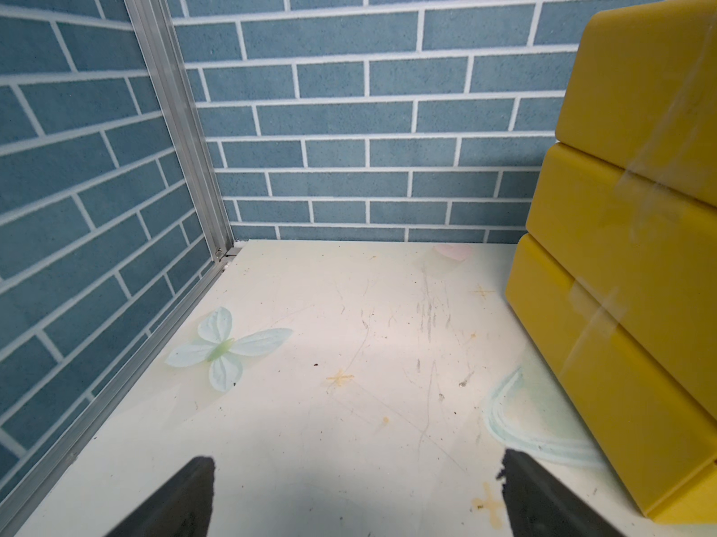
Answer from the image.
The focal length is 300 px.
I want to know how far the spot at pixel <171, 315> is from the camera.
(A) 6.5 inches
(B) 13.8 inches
(B)
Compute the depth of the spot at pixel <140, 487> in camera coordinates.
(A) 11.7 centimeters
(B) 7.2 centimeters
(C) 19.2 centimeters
(C)
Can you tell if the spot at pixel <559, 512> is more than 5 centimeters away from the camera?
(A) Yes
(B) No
(A)
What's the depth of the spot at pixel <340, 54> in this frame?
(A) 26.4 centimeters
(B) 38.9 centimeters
(B)
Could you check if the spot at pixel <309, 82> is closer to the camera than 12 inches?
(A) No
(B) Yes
(A)
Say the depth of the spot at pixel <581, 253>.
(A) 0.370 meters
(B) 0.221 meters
(B)
